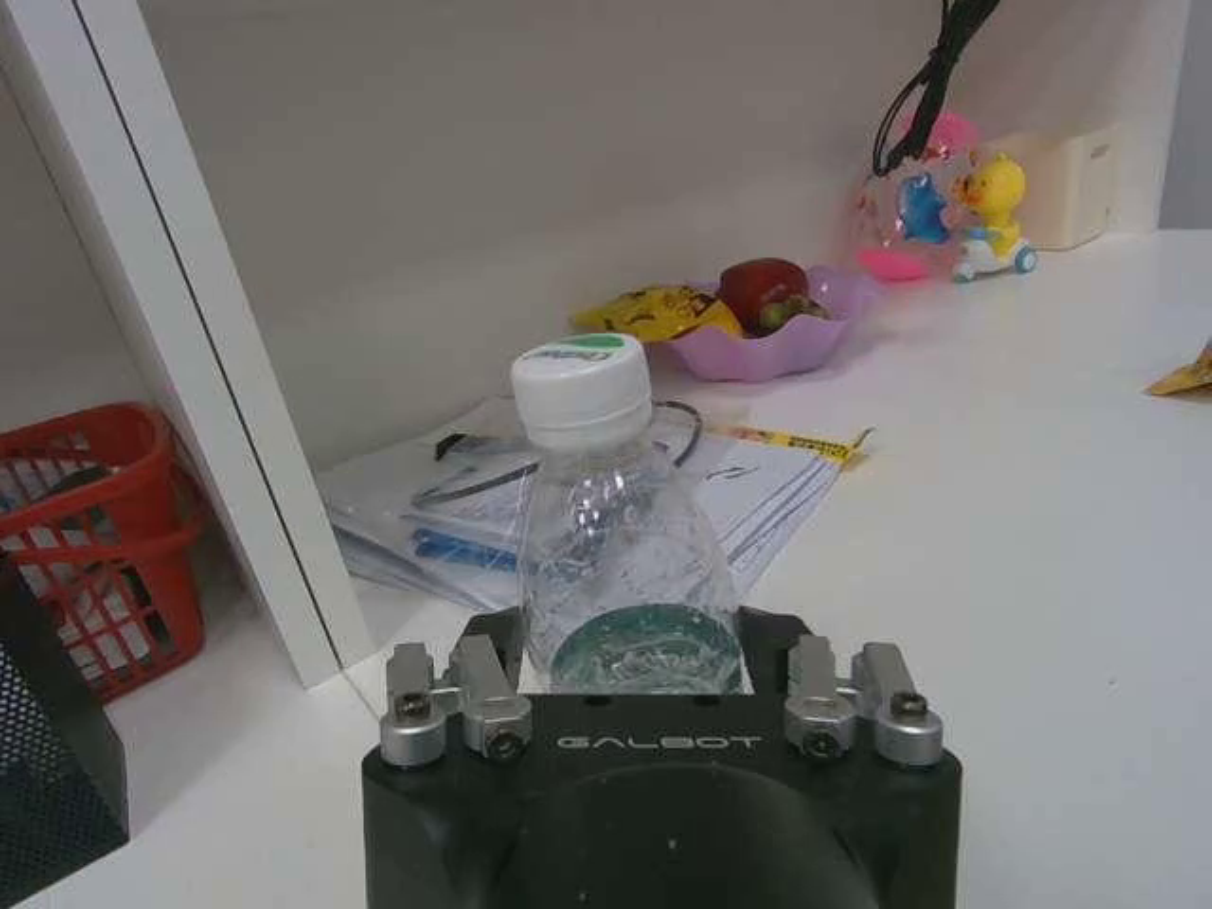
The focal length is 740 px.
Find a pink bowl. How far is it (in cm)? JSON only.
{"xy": [802, 345], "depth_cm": 59.2}
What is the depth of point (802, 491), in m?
0.439
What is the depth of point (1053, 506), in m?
0.394
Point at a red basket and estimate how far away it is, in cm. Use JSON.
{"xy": [99, 540], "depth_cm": 35.4}
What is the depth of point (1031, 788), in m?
0.249
